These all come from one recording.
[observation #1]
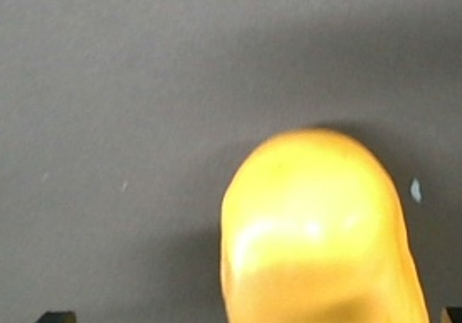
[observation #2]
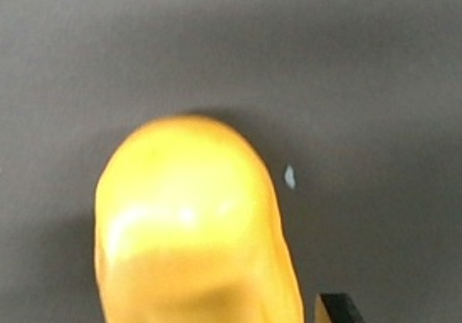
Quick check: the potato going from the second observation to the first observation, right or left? Right
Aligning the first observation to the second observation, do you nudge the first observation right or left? Left
